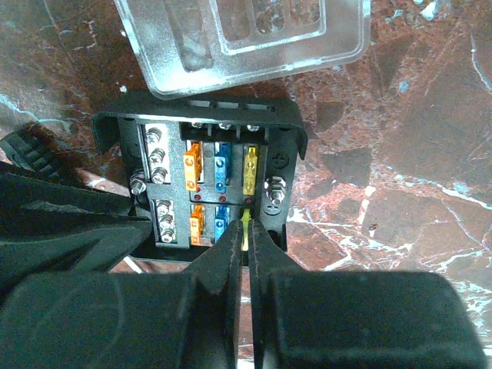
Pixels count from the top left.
Question: To grab the fuse box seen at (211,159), do I steer left or right?
Answer: Left.

Question: Determine the axial distance between the fingertips and the fuse box.
Answer: About 15 mm.

Question: What lateral offset separates the thin yellow fuse seen at (251,157) from the gripper's fingertips?
Answer: 7 mm to the right.

Question: So how far away from us is the thin yellow fuse seen at (251,157) in this picture?
Answer: About 132 mm.

